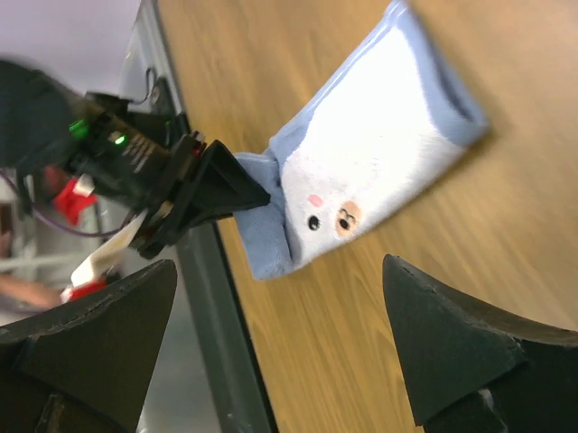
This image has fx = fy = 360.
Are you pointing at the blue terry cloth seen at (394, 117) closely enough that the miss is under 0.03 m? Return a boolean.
false
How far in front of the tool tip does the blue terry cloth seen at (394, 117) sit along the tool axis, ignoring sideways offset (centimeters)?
Estimated 12.1 cm.
